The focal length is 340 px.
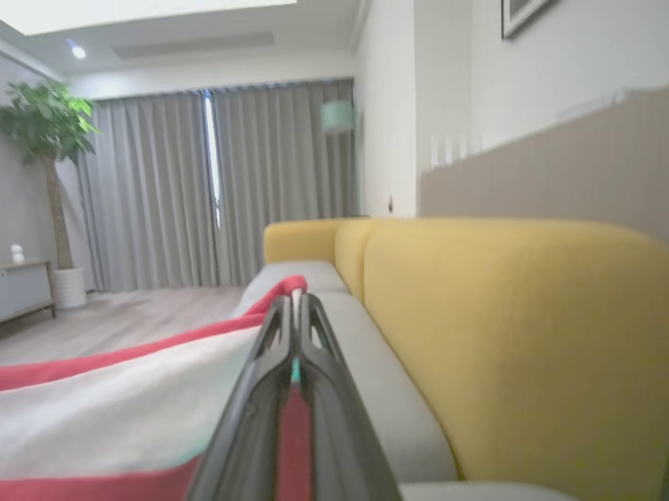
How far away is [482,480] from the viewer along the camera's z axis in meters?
0.545

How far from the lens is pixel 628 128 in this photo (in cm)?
67.1

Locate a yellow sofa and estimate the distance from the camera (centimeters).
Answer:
(515, 333), 51.2 centimeters

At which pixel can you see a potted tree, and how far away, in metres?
[44,132], 2.567 metres

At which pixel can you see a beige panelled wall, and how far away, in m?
(578, 161), 0.790 m

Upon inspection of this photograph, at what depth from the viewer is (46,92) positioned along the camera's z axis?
253.5cm

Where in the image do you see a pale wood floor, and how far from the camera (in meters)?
(125,320), 2.402 meters

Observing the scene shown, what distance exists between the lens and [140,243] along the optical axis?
11.439ft

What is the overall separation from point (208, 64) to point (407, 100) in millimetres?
2418

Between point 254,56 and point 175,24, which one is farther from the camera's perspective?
point 254,56

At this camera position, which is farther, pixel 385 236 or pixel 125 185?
pixel 125 185

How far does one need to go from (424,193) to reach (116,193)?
3.220 m

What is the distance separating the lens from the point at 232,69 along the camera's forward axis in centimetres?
339.1

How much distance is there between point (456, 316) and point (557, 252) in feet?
0.609

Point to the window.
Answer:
(210, 138)

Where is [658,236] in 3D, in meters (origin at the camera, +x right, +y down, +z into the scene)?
(0.528, -0.022, 0.609)

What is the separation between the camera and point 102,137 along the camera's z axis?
11.041 feet

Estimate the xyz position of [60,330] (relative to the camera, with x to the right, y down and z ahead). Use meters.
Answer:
(-1.923, 0.560, 2.159)

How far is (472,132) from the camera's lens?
1.769 meters

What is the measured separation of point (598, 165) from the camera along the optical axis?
29.08 inches

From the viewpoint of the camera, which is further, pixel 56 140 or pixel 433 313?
pixel 56 140

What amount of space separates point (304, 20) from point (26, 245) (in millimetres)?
3001
